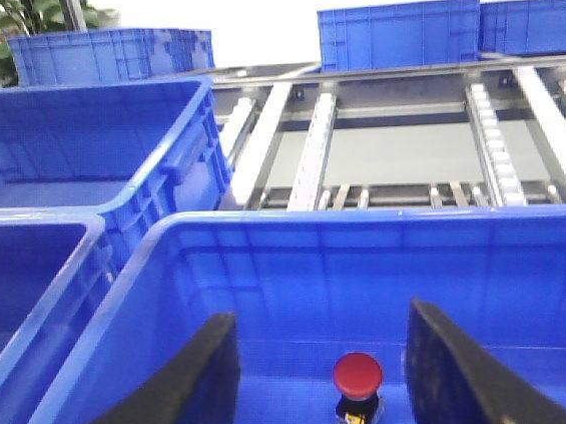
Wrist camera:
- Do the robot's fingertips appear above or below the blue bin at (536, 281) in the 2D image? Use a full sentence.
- In the 2D image, the robot's fingertips are below the blue bin at (536, 281).
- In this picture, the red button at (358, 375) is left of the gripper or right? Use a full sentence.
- The red button at (358, 375) is positioned to the gripper's right.
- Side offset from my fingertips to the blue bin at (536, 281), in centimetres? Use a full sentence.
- Lining my fingers up with the blue bin at (536, 281) takes a sideways move of 18.6 cm right.
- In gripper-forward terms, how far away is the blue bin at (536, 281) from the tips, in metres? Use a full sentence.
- The gripper's remaining advance to be level with the blue bin at (536, 281) is 0.265 m.
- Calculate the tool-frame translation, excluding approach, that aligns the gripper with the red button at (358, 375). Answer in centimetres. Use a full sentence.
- The sideways and vertical offset from the gripper's axis to the red button at (358, 375) is 3.3 cm right and 18.3 cm down.
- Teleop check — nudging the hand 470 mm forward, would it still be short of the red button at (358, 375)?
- nope
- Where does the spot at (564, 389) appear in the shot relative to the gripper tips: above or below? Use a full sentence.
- The spot at (564, 389) appears below the gripper tips in the shot.
